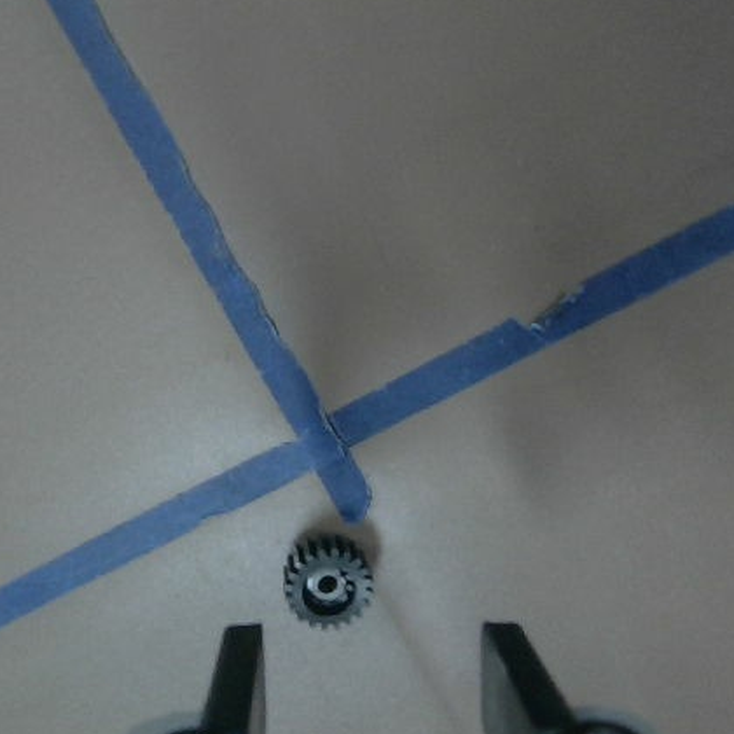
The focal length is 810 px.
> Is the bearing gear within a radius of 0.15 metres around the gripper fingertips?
yes
